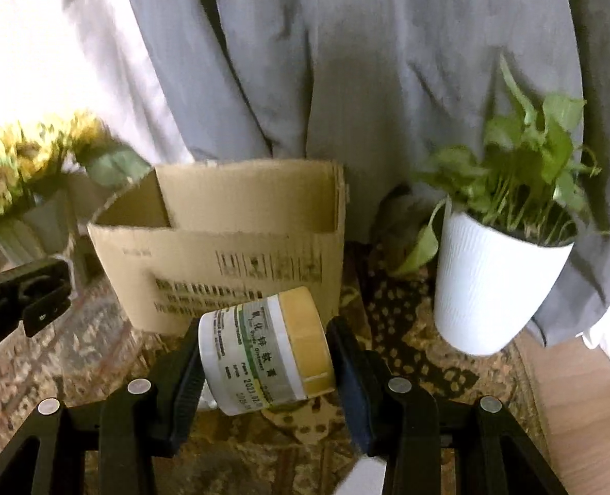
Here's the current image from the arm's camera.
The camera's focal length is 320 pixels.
Question: How much more depth does pixel (103, 130) have than pixel (289, 493)? Report lengths in millimeters. Use a full sentence.
Answer: The distance from the camera to pixel (103, 130) exceeds that to pixel (289, 493) by 154 mm.

Question: Compute the depth of the leafy green plant at (507, 176) in camera coordinates. Report lengths in millimeters. Use a full sentence.
Answer: The camera is separated from the leafy green plant at (507, 176) by 218 mm.

Question: Is the yellow lid at (306, 341) less than 190 mm out from the lens? True or false?
Answer: true

Question: Pixel (380, 477) closer than 100 mm to the lens? True or false?
Answer: false

Question: Please tell me the depth of pixel (381, 55) as seen from the camera. Report lengths in millimeters. Use a full sentence.
Answer: The distance between the lens and pixel (381, 55) is 252 mm.

Question: Guess how far pixel (145, 7) is from the lens. Report lengths in millimeters. Use a full sentence.
Answer: Pixel (145, 7) lies at roughly 248 mm from the camera.

Question: Compared with pixel (363, 43), is pixel (517, 261) closer to the camera? True or false?
Answer: true

